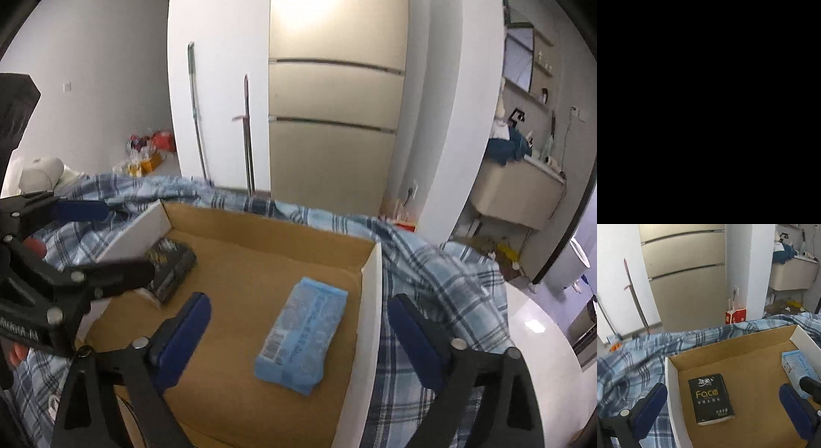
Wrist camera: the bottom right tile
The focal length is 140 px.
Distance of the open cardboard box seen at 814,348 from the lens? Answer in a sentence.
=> The estimated depth of the open cardboard box seen at 814,348 from the camera is 18.4 centimeters.
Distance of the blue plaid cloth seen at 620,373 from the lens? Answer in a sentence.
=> The estimated depth of the blue plaid cloth seen at 620,373 from the camera is 17.7 centimeters.
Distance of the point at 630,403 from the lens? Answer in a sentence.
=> The estimated depth of the point at 630,403 from the camera is 17.0 centimeters.
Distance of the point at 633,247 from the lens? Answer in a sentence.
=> The estimated depth of the point at 633,247 from the camera is 92.6 centimeters.
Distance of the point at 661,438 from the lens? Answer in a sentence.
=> The estimated depth of the point at 661,438 from the camera is 13.8 centimeters.
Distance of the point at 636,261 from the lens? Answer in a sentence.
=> The estimated depth of the point at 636,261 from the camera is 103.3 centimeters.
